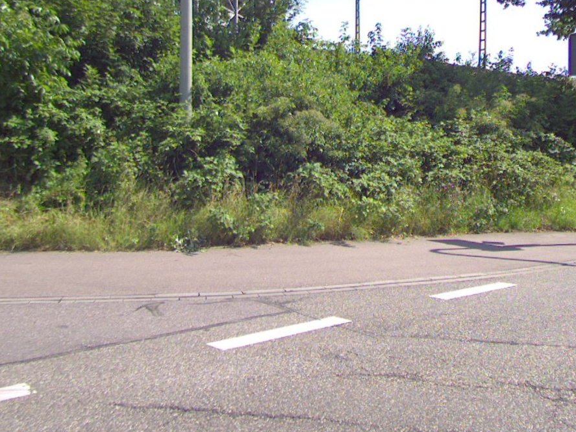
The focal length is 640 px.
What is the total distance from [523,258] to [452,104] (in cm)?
865

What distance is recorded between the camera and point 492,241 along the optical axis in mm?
11918

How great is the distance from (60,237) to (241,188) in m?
3.22

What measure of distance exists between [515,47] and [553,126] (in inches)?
213

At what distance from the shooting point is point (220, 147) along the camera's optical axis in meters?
12.0

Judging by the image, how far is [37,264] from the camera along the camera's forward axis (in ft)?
29.5

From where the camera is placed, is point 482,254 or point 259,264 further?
point 482,254

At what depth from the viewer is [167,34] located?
16.5m

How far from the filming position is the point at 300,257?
31.9 ft

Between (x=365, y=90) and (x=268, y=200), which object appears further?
(x=365, y=90)

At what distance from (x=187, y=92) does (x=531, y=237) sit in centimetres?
762

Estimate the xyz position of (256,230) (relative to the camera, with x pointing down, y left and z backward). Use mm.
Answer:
(235, 539, -10974)

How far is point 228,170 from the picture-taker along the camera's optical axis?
11.1m

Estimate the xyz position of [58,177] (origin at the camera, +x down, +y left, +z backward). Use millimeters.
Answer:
(-685, 4226, -11915)

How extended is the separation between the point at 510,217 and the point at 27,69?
10.6 m

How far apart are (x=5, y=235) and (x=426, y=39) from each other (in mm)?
18231

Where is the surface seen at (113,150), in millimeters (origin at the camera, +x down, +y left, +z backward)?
(-1149, 3155, -11621)

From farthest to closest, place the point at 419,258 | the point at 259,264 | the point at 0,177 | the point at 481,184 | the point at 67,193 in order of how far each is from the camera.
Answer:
the point at 481,184 → the point at 0,177 → the point at 67,193 → the point at 419,258 → the point at 259,264

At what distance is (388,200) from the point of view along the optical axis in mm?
13158

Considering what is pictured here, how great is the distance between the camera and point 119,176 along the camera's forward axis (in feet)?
37.1

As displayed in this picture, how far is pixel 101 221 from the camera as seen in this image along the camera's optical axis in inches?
420

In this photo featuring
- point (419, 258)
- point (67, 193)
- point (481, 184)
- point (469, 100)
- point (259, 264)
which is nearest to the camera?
point (259, 264)
